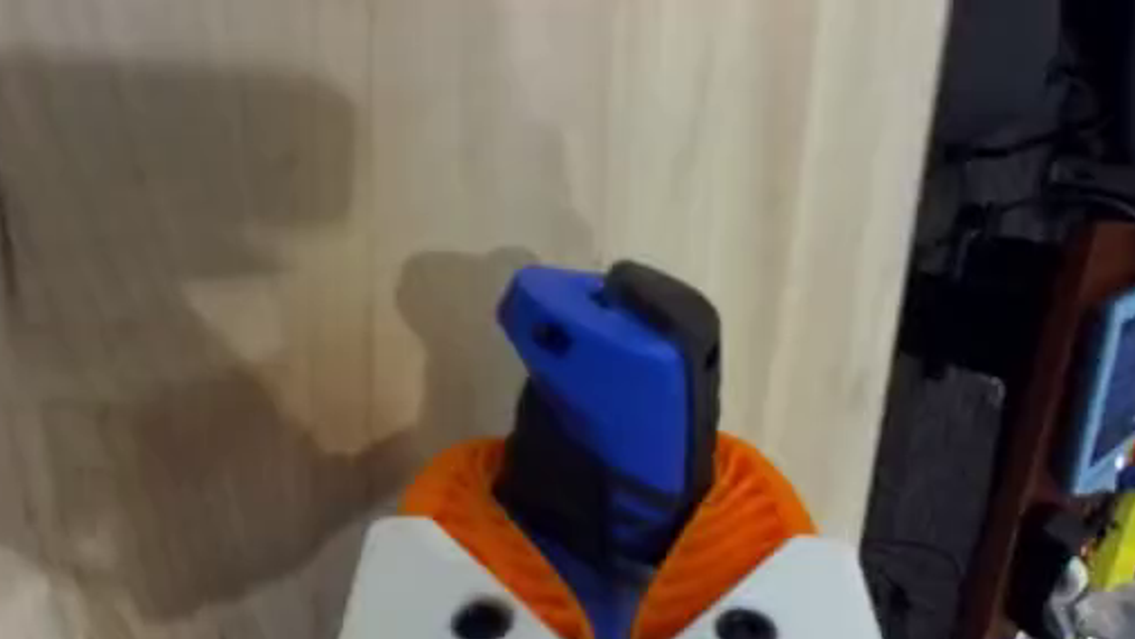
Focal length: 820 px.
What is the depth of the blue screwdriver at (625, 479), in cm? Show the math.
Real size ≈ 4.4 cm
Opposite edges: (497, 476), (712, 482)
Size in the image = sqrt((712 - 497)^2 + (482 - 476)^2) = 215 px
Distance = focal length * real size / size in the image = 820 * 4.4 / 215 = 16.8 cm
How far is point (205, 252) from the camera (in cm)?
15.6
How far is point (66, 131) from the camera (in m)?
0.135
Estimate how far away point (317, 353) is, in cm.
18.0
